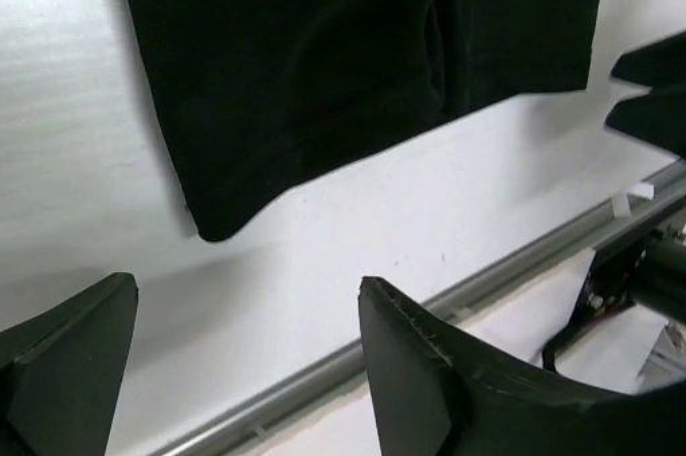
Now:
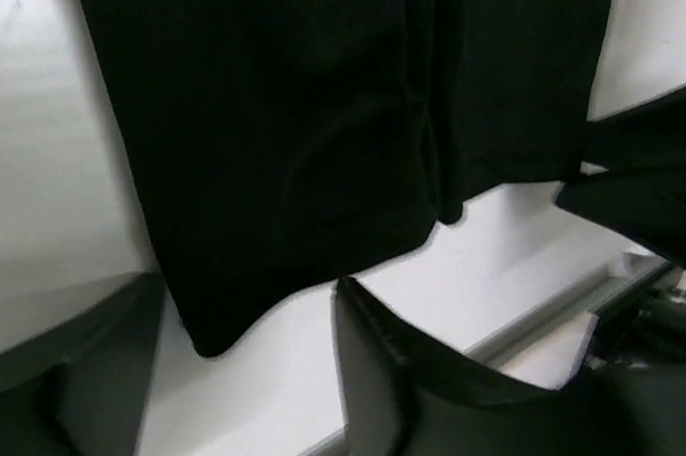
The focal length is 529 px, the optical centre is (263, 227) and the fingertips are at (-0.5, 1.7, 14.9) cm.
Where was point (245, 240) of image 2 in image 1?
[250, 128]
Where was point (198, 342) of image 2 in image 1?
[202, 227]
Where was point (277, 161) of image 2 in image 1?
[282, 46]
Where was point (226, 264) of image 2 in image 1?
[232, 151]
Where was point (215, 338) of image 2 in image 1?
[219, 223]
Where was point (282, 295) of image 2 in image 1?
[286, 186]
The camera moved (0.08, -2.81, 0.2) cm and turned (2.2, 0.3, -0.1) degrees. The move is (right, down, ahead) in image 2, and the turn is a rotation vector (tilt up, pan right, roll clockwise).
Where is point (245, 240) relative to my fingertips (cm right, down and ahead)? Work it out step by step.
Match in image 1: (250, 128)
Lens distortion: small
Corrected for the turn = (250, 128) rotated by (-2.2, -0.3, 0.1) degrees = (247, 149)
Disparity in y = 149 − 240 = -91 px
Pixels from centre = 149 − 227 = -78 px
Depth = (focal length × move down − pixels from centre × move ahead) ÷ disparity = (529 × (-2.81) − (-78) × 0.2) ÷ (-91) = (-1486.49 − (-15.6)) ÷ (-91) = -1470.89 ÷ (-91) = 16.2 cm
Right of the camera = (x − centre x) × depth ÷ focal length = (245 − 263) × 16.2 ÷ 529 = -0.6 cm
Down from the camera = (y − centre y) × depth ÷ focal length = (240 − 227) × 16.2 ÷ 529 = 0.4 cm
From the fingertips = (right, down, depth) − fingertips = (-0.6, 0.4, 16.2) − (-0.5, 1.7, 14.9) = (-0.1, -1.3, 1.3) cm
Would the fingertips close on that exact spot? no
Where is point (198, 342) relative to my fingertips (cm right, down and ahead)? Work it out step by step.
Match in image 1: (202, 227)
Lens distortion: small
Corrected for the turn = (202, 227) rotated by (-2.2, -0.3, 0.1) degrees = (199, 247)
Disparity in y = 247 − 342 = -95 px
Pixels from centre = 247 − 227 = 20 px
Depth = (focal length × move down − pixels from centre × move ahead) ÷ disparity = (529 × (-2.81) − 20 × 0.2) ÷ (-95) = (-1486.49 − 4) ÷ (-95) = -1490.49 ÷ (-95) = 15.7 cm
Right of the camera = (x − centre x) × depth ÷ focal length = (198 − 263) × 15.7 ÷ 529 = -1.9 cm
Down from the camera = (y − centre y) × depth ÷ focal length = (342 − 227) × 15.7 ÷ 529 = 3.4 cm
From the fingertips = (right, down, depth) − fingertips = (-1.9, 3.4, 15.7) − (-0.5, 1.7, 14.9) = (-1.4, 1.7, 0.8) cm
Would the fingertips close on that exact spot? maybe
